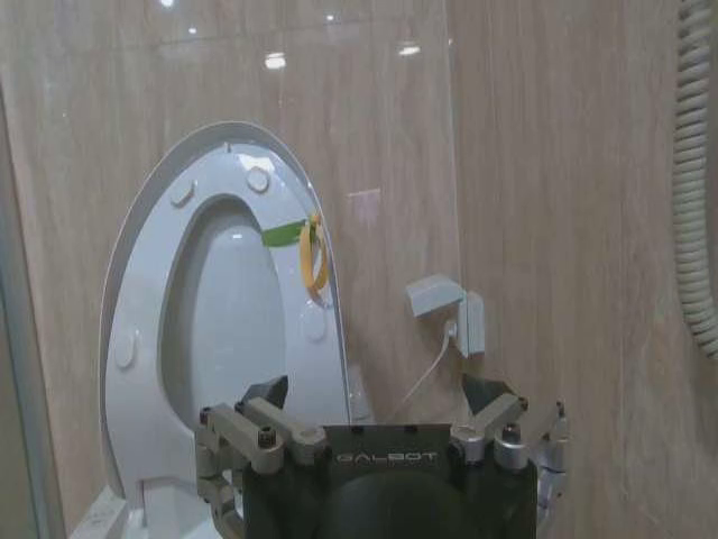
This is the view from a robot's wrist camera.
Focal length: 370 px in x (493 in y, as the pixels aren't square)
Identify the one closer to the camera: point (293, 172) or point (604, 195).

point (604, 195)

Looking at this photo, would you say point (233, 297) is nearer to the camera than point (46, 244)? Answer yes or no.

yes

What's the depth to point (321, 36) in centimetres? Round it.

approximately 89cm

